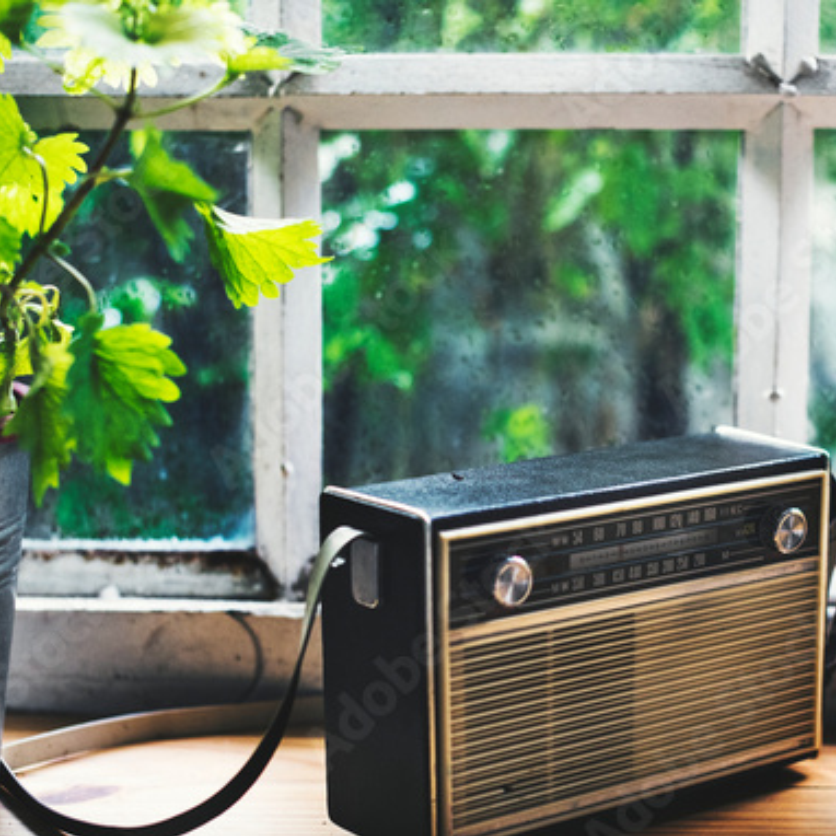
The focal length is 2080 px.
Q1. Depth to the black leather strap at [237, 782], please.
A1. 1046 millimeters

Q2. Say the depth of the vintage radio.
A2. 1049 millimeters

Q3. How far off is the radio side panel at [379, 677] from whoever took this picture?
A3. 1035 millimeters

